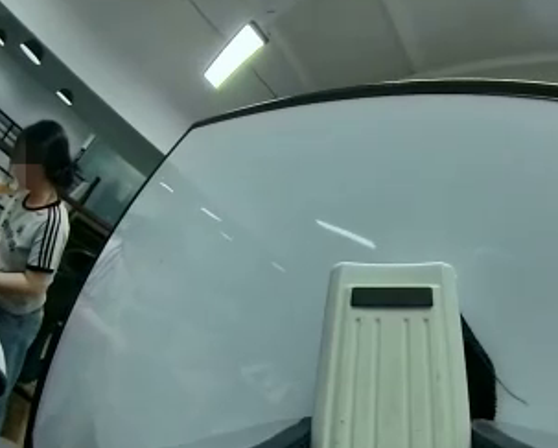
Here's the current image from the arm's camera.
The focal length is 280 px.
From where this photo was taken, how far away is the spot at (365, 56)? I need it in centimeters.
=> 253.1 centimeters
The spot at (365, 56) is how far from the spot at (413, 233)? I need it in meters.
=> 2.969 meters
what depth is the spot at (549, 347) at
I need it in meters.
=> 0.067 meters
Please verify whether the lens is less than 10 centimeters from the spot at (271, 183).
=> no
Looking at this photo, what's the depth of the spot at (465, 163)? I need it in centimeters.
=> 15.3 centimeters
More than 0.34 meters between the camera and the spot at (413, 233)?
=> no
